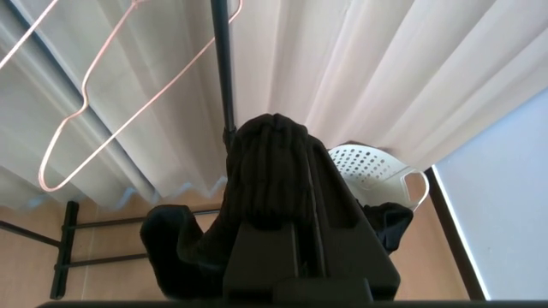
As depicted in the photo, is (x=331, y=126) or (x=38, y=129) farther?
(x=331, y=126)

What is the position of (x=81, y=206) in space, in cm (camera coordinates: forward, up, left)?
(131.5, -25.5, 90.7)

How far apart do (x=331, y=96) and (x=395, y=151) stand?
0.565m

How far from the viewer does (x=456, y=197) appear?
132.8cm

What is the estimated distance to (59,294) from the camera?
111.5 cm

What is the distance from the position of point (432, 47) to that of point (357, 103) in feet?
0.830

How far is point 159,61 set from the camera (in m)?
0.622

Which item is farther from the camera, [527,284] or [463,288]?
[463,288]

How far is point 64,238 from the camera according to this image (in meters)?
1.216

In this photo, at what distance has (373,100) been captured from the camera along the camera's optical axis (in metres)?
0.900

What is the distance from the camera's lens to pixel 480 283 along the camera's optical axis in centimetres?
121.8

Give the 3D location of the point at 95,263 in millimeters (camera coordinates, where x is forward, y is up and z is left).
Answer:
(1195, -478, 765)

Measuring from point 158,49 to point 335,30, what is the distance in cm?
38.3

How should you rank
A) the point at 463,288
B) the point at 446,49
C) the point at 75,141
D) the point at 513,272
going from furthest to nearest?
the point at 463,288
the point at 513,272
the point at 75,141
the point at 446,49

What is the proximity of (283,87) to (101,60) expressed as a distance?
18.05 inches

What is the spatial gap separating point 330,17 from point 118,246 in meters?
1.265

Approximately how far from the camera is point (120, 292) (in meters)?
1.156

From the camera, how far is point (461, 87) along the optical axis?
0.864 m

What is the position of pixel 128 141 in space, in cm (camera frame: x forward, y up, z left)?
(87.5, 3.7, 45.1)

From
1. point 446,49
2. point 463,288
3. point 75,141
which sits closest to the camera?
point 446,49

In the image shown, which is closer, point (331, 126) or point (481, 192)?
point (331, 126)

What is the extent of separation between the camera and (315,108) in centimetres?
87.5

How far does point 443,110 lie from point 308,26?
666 mm
